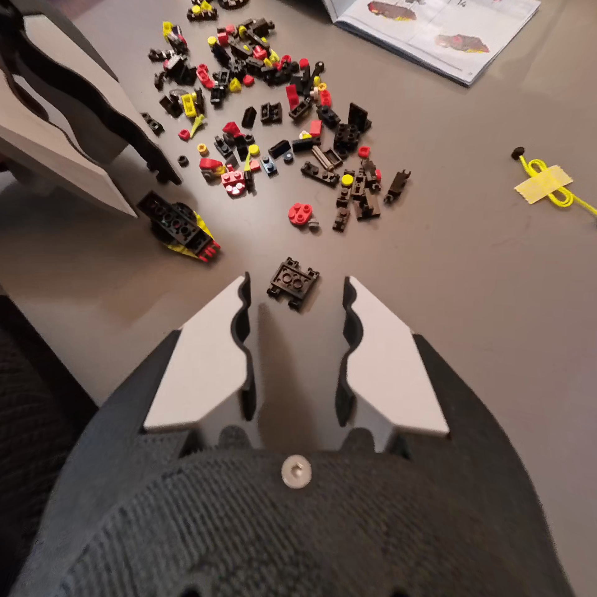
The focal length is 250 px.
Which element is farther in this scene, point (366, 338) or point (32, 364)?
point (32, 364)

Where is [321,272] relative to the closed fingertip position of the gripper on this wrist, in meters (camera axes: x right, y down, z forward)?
(0.015, -0.003, 0.015)

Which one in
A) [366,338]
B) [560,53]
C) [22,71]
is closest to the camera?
[366,338]

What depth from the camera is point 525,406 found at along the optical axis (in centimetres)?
13.8

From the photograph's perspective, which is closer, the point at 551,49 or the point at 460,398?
the point at 460,398

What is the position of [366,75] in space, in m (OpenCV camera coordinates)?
(0.056, -0.185, 0.208)

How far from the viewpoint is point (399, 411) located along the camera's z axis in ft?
0.213

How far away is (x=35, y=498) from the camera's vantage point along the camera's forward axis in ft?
0.350

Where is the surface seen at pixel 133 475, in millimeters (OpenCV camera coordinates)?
(-35, 37, 52)

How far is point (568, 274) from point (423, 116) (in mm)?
148

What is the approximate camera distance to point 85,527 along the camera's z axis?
0.150ft

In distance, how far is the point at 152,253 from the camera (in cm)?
18.2

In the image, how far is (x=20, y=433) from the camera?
11.6 centimetres

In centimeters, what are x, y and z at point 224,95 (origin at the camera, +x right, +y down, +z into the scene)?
(-6.4, -17.5, 21.6)

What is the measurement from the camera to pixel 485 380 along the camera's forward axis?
142 millimetres

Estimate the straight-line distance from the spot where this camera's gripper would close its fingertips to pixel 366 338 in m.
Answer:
0.074

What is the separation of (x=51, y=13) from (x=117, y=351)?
0.201m

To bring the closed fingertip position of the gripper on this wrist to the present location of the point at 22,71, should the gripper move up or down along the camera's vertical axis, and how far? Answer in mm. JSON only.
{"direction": "up", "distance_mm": 121}

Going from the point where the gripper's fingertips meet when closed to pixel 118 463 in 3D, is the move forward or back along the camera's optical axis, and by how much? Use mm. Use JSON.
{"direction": "back", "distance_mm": 98}

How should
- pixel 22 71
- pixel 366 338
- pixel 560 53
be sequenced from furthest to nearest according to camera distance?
pixel 560 53 → pixel 22 71 → pixel 366 338

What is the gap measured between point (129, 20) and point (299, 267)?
0.321 metres

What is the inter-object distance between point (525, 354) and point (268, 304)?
0.154 m

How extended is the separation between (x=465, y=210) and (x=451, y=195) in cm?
1.5

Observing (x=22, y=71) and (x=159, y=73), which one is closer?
(x=22, y=71)

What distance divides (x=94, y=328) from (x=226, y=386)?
15.5 cm

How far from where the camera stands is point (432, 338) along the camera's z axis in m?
0.151

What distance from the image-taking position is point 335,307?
16.1cm
